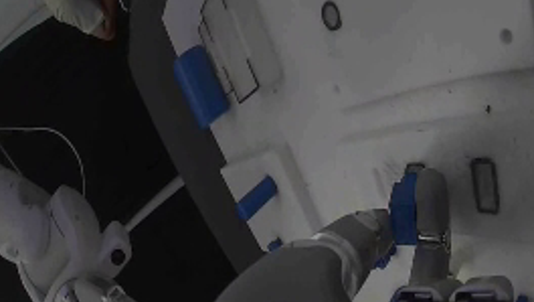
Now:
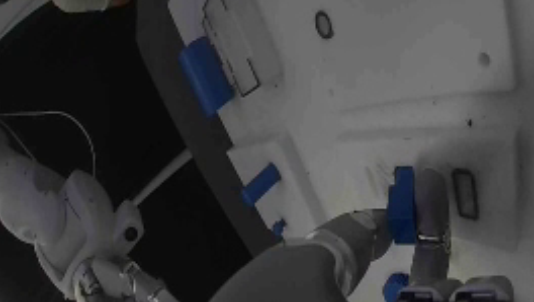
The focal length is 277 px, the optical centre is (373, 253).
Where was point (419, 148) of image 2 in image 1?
[433, 141]
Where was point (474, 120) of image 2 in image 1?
[492, 106]
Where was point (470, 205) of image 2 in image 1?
[490, 198]
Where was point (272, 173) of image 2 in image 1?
[268, 186]
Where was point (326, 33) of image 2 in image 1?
[334, 24]
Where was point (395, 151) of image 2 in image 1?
[406, 146]
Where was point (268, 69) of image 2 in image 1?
[267, 72]
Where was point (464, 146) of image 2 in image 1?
[482, 135]
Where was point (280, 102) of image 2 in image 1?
[278, 108]
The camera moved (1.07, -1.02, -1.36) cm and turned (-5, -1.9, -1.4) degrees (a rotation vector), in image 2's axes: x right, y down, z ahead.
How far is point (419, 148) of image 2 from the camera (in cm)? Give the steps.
In image 1: (433, 141)
Lens distortion: too large to triangulate
Depth by eye ≈ 13.1 cm
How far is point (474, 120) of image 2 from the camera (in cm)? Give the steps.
In image 1: (492, 106)
Lens distortion: too large to triangulate
Depth by eye ≈ 11.1 cm
